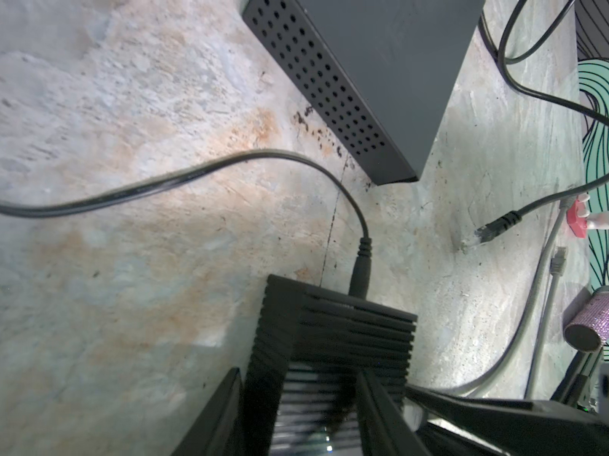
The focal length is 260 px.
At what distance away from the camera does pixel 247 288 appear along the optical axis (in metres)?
0.100

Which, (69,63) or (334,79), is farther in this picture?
(334,79)

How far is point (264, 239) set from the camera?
106mm

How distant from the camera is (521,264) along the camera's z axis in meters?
0.284

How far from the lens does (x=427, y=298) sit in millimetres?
175

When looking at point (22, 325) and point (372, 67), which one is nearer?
point (22, 325)

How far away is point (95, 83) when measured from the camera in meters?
0.076

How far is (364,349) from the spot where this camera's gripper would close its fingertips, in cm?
2.8

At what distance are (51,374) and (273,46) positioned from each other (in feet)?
0.420

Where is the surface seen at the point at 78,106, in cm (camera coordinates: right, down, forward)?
(-6.6, -3.3, 7.3)

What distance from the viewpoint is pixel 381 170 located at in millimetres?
135

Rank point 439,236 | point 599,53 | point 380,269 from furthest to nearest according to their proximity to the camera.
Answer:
point 599,53 > point 439,236 > point 380,269

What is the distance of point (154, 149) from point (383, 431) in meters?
0.103

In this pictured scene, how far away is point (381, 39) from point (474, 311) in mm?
204

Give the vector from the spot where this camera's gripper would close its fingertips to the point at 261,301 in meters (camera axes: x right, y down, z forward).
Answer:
(-0.014, -0.025, 0.011)

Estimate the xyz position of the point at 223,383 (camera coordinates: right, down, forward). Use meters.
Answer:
(-0.026, 0.047, 0.080)

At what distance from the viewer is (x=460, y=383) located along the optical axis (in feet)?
0.647

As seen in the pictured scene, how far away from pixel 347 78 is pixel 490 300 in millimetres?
230

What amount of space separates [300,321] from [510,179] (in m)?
0.298

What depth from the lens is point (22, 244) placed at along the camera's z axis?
0.213 ft

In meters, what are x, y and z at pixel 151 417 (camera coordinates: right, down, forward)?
(-0.048, 0.056, 0.078)

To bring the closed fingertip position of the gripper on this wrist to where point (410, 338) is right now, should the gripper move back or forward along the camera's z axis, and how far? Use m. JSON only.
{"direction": "forward", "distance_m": 0.020}

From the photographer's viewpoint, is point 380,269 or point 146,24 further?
point 380,269

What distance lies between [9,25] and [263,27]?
7.6 centimetres

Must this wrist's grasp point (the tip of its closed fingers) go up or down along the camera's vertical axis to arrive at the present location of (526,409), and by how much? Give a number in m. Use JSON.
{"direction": "down", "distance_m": 0.021}

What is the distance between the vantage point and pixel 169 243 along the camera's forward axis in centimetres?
8.5

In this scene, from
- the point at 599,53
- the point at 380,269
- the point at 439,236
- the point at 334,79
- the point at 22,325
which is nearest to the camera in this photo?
the point at 22,325
